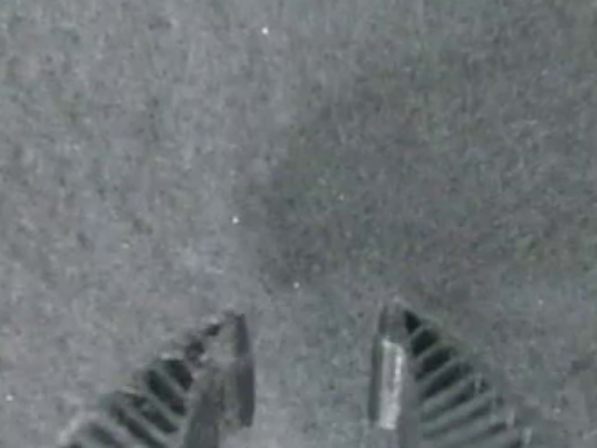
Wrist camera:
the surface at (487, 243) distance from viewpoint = 5.3 inches.
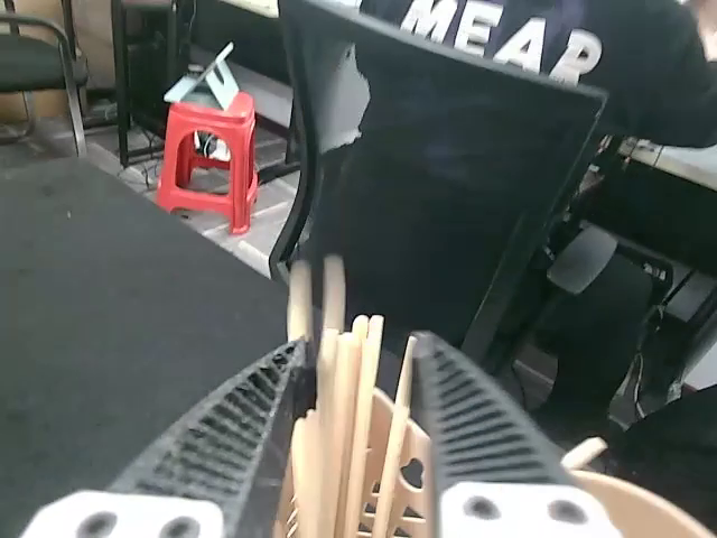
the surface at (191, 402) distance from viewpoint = 13.8 inches.
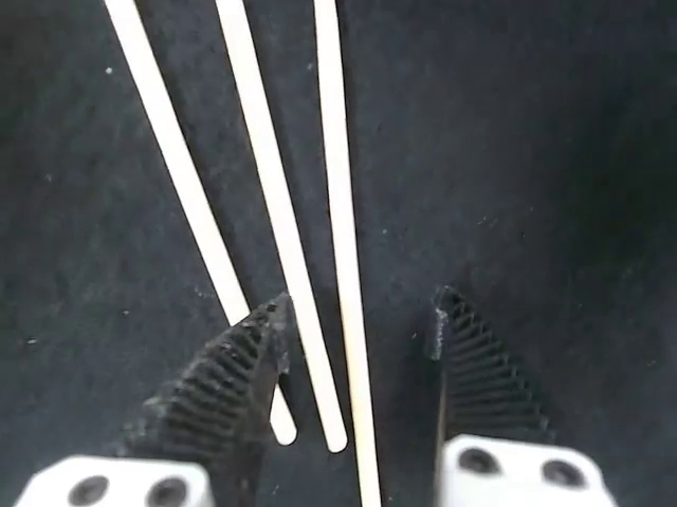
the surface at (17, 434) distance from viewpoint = 5.3 inches.
